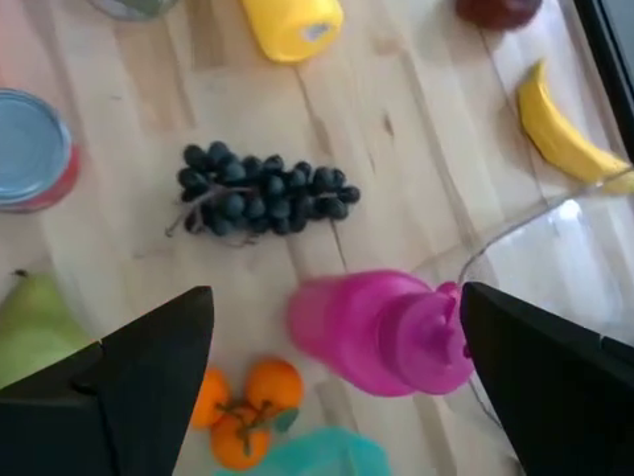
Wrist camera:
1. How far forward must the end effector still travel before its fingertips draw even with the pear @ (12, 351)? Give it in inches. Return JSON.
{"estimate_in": 5}
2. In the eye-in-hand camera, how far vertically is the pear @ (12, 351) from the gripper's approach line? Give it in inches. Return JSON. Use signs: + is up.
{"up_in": -4}
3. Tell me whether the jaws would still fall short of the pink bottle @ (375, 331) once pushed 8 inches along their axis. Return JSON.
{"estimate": false}
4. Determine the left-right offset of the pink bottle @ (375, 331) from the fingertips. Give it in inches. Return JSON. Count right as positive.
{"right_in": 1}
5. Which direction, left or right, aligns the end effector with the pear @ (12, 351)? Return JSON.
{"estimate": "left"}
